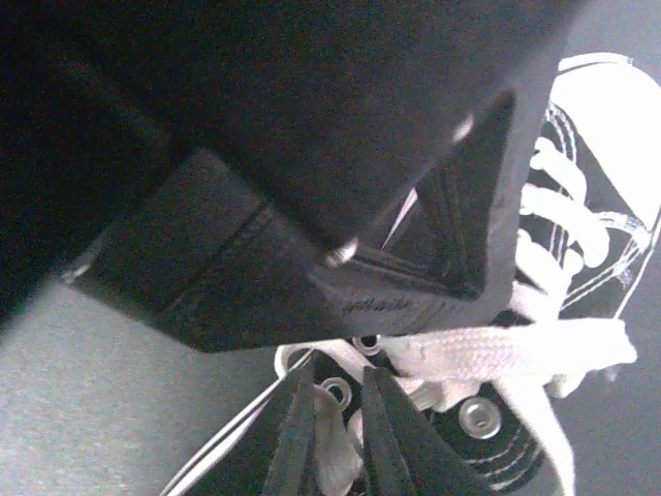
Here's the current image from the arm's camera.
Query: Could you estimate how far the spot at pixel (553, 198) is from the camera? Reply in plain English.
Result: The photo places the spot at pixel (553, 198) at a depth of 0.123 m.
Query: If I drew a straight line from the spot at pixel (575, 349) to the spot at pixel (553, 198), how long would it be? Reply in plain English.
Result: The distance separating the spot at pixel (575, 349) and the spot at pixel (553, 198) is roughly 0.052 m.
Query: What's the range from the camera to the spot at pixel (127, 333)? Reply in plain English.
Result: Measured from the camera, the spot at pixel (127, 333) is 0.127 m away.
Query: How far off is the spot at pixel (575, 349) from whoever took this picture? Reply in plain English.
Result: The distance between the lens and the spot at pixel (575, 349) is 0.090 m.
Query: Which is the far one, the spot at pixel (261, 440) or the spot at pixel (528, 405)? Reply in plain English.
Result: Of the pair the spot at pixel (261, 440) and the spot at pixel (528, 405), the one farther out is the spot at pixel (528, 405).
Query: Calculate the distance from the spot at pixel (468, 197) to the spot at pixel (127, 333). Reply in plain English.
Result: The spot at pixel (468, 197) and the spot at pixel (127, 333) are 0.109 m apart.
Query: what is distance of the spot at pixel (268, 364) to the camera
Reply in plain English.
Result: The distance between the camera and the spot at pixel (268, 364) comes out to 0.136 m.
